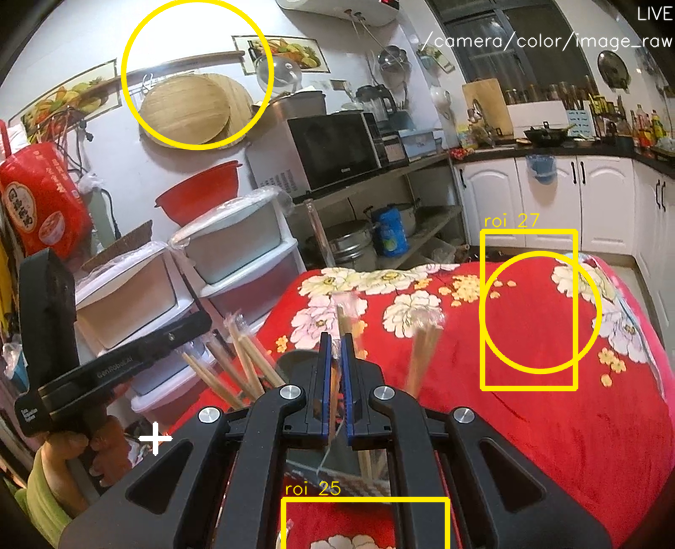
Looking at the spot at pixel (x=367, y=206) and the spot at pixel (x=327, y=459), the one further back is the spot at pixel (x=367, y=206).
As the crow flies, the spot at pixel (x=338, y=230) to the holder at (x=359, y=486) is 88.5 cm.
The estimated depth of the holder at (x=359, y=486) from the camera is 14.9 cm.
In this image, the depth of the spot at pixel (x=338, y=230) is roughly 96.8 cm.
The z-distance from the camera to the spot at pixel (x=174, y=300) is 60.5 cm.
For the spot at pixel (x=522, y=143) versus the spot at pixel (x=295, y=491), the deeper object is the spot at pixel (x=522, y=143).
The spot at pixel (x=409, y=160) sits 121.9 cm from the camera.
